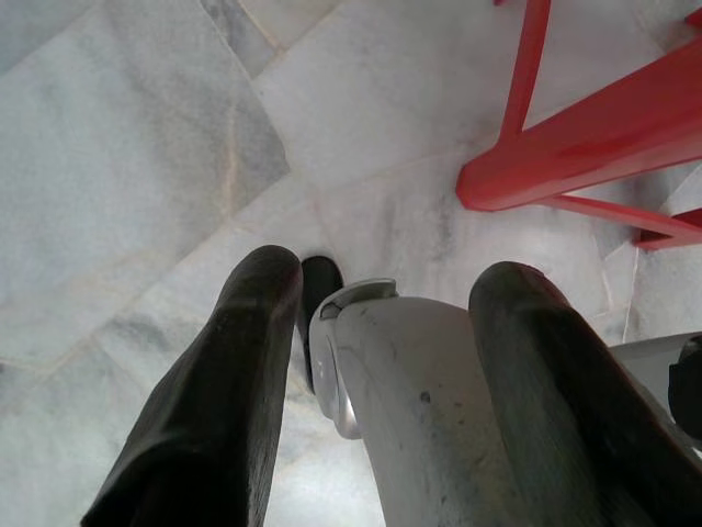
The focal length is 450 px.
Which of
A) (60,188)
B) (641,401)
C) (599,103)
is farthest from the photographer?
(60,188)

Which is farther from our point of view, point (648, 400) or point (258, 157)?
point (258, 157)

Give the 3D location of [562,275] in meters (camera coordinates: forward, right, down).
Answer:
(0.671, 0.311, 0.012)

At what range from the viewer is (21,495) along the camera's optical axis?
2.007 feet

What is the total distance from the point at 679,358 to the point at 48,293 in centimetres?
70.0

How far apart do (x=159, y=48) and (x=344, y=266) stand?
386 millimetres

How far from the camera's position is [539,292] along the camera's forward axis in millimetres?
84

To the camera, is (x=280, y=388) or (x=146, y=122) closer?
(x=280, y=388)

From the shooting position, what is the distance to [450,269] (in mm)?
650

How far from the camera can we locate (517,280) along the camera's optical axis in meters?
0.091

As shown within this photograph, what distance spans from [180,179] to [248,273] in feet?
1.886

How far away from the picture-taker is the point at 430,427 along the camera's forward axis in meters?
0.116

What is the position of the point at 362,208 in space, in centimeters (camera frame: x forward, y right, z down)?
(63.2, 1.1, -8.2)

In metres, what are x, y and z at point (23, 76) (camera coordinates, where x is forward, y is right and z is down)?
(0.585, -0.435, -0.251)

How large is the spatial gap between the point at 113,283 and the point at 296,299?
0.600 m

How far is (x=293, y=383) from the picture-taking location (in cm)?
63.4

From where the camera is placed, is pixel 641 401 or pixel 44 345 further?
pixel 44 345

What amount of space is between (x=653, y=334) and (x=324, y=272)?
1.712 feet

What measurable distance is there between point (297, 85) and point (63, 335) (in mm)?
467

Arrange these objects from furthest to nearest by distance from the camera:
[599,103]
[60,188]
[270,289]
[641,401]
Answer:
[60,188] → [599,103] → [270,289] → [641,401]

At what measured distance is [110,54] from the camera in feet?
1.946

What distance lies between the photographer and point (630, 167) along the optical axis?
0.362 metres

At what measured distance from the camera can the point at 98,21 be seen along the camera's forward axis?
0.590 m
